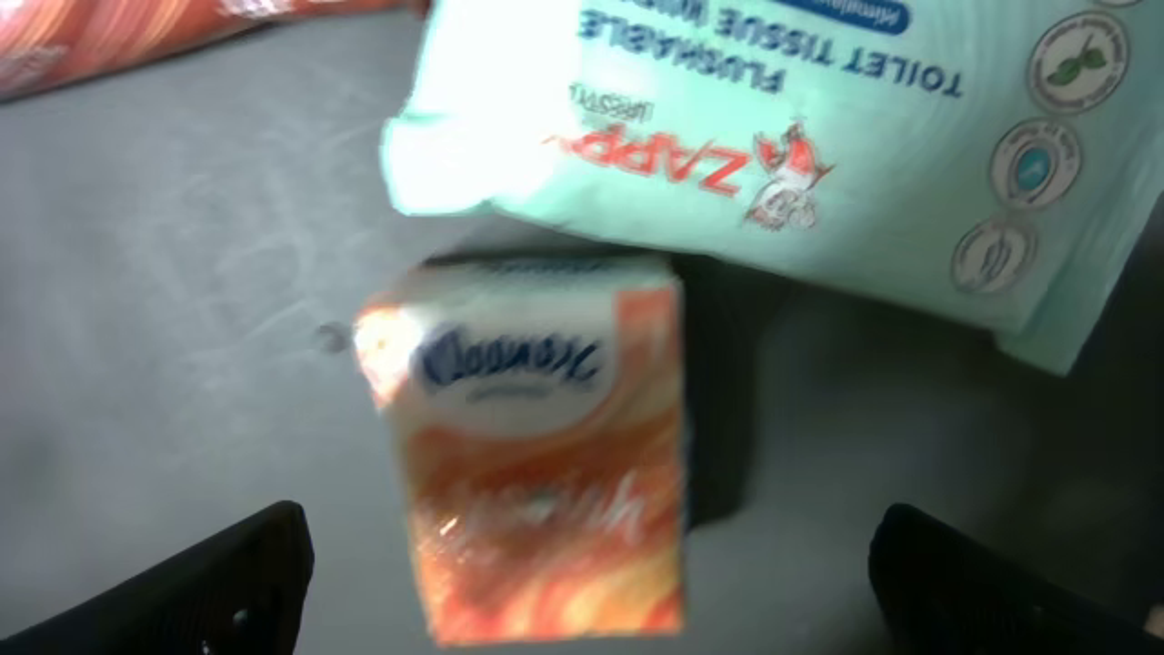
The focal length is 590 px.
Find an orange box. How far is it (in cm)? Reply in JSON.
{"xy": [519, 355], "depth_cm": 9.6}
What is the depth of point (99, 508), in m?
0.144
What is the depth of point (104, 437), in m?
0.138
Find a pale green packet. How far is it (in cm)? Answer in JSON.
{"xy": [892, 148], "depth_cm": 9.7}
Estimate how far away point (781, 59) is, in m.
0.093
